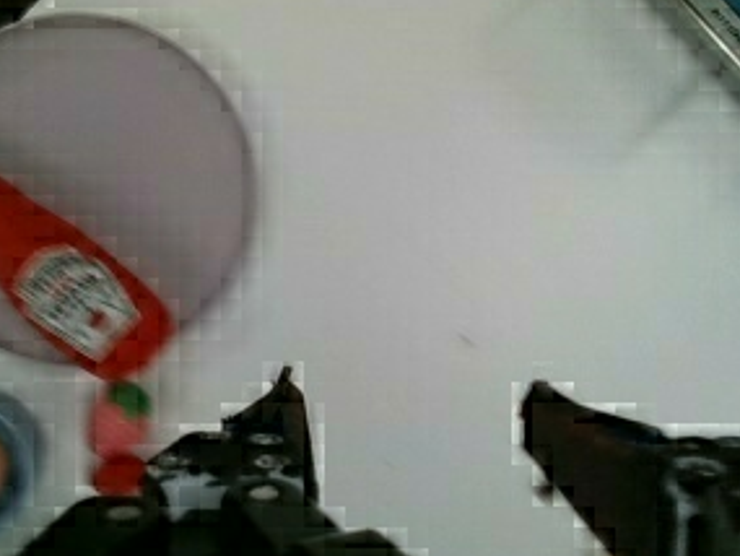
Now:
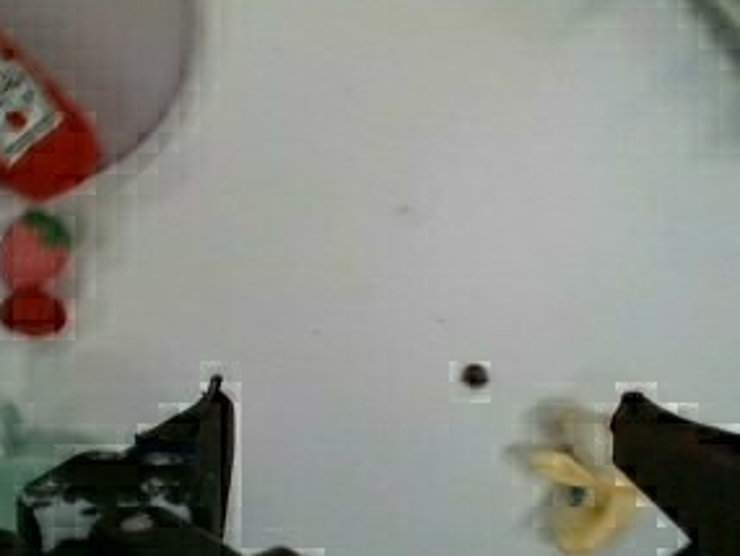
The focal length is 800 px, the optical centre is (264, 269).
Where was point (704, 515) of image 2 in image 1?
on the gripper
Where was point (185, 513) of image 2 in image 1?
on the gripper
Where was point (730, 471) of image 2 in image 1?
on the gripper
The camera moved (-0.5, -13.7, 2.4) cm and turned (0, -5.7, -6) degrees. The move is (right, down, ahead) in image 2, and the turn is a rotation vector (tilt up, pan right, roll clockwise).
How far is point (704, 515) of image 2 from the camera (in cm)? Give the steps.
Same point in image 1: it moves with the camera, so can't triangulate
Depth ≈ 13.9 cm
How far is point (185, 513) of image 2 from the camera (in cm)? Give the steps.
Same point in image 1: it moves with the camera, so can't triangulate
Depth ≈ 10.8 cm
